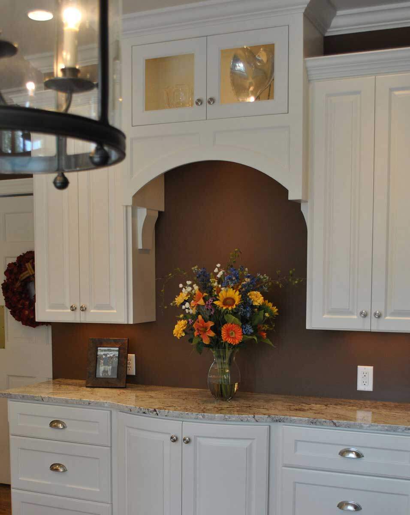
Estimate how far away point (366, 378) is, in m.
2.828
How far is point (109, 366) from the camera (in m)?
3.191
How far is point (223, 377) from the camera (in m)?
2.779
